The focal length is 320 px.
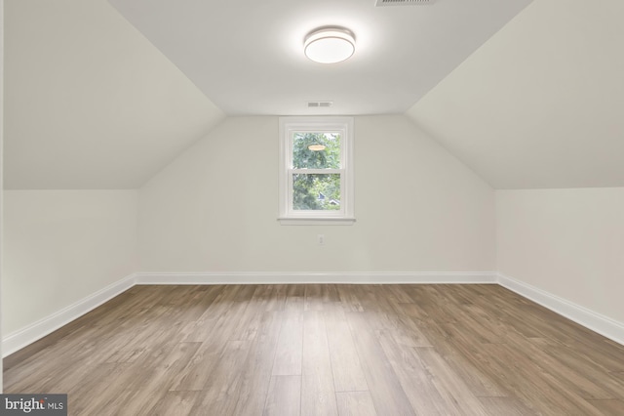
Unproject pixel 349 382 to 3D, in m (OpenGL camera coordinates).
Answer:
(0.24, -1.10, -2.02)

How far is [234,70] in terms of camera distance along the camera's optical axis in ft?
8.87

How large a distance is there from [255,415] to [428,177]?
3.39 metres

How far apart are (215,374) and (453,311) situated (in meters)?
2.32

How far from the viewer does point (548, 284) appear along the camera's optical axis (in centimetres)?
327

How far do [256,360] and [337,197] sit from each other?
251cm

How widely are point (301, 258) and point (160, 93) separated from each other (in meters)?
2.49

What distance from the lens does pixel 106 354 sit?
7.75 ft

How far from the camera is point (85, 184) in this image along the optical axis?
10.1 ft

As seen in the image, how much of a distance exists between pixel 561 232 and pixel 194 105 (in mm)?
3880

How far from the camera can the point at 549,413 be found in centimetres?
173

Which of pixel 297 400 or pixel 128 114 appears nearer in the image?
pixel 297 400

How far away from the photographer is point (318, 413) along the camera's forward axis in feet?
5.71

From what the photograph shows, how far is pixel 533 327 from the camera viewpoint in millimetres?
2787

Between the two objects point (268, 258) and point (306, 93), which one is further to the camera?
point (268, 258)

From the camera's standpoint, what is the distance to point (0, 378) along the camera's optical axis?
1.05 meters

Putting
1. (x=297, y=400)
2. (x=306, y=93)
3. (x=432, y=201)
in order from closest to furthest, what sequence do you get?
(x=297, y=400)
(x=306, y=93)
(x=432, y=201)

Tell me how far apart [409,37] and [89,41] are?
6.58ft

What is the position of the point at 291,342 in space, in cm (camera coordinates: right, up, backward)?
(-17, -107, -255)

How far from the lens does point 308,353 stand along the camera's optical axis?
238cm

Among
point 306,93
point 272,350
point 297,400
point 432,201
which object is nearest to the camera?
point 297,400

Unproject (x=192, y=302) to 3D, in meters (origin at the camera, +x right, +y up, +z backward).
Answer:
(-1.31, -1.03, -3.49)

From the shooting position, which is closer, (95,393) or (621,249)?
(95,393)
